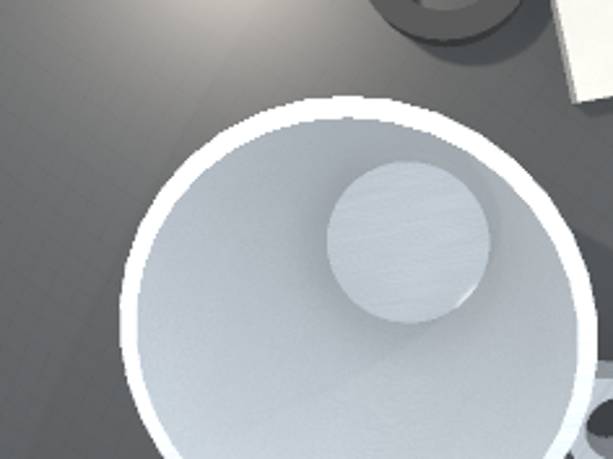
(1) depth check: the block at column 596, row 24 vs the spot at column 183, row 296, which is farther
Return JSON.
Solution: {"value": "block at column 596, row 24"}
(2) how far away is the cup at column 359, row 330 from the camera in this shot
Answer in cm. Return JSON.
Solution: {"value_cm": 20.9}
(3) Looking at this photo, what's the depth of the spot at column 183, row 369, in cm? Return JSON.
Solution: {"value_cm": 13.5}
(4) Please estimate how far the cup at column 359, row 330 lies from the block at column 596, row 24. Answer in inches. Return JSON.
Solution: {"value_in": 4.3}
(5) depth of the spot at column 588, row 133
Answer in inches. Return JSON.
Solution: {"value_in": 8.1}
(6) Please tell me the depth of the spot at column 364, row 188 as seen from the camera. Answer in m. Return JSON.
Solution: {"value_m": 0.218}
